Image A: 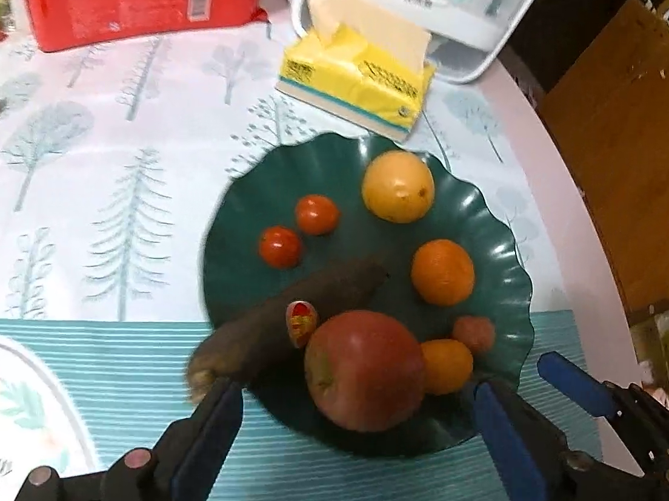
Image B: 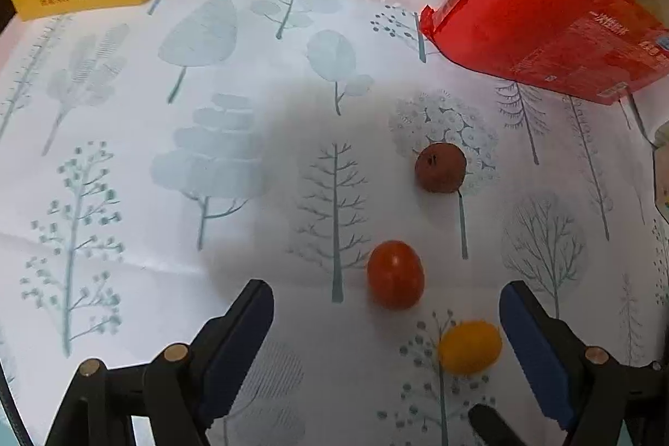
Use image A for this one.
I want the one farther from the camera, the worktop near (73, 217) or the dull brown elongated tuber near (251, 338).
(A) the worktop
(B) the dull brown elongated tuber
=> A
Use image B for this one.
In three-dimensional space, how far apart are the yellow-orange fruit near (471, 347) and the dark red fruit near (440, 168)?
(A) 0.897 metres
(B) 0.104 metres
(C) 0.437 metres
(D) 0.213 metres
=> B
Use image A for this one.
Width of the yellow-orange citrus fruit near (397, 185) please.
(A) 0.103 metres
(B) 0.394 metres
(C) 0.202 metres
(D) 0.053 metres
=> D
